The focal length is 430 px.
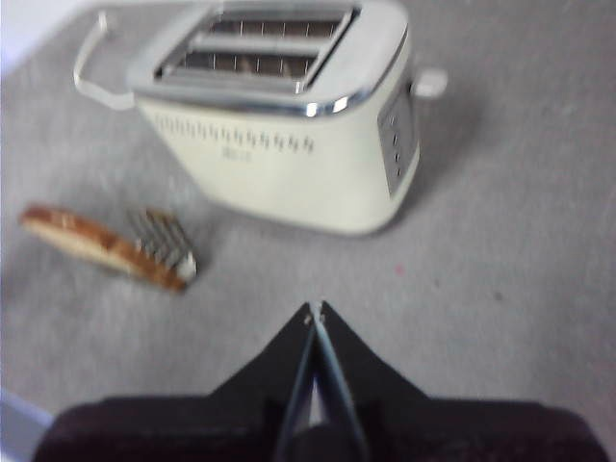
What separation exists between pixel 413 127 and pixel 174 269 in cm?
29.8

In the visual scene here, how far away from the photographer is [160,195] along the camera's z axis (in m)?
0.57

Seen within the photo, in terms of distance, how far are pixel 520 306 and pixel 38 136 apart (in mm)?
764

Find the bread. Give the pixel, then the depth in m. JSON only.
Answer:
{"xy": [95, 244], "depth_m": 0.364}

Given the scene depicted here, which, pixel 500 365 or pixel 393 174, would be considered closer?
pixel 500 365

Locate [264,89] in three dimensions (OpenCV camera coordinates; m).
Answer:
(-0.040, -0.108, 0.335)

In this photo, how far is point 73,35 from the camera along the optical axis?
0.94 meters

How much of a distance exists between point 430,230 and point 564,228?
4.69 inches

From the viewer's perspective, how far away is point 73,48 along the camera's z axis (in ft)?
2.95

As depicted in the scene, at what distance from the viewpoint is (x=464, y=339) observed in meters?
0.37

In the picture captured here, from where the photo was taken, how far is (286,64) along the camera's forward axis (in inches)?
13.99

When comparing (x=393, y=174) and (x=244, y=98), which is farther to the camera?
(x=393, y=174)

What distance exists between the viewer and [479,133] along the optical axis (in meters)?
0.49

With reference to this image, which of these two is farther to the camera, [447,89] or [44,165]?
[44,165]

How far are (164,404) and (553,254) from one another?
40.9 cm

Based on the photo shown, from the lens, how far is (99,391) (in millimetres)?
429

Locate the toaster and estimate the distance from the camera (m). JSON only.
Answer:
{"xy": [290, 126], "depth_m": 0.330}

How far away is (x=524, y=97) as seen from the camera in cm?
50.8

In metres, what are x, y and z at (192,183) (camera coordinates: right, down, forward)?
(-0.163, -0.061, 0.570)
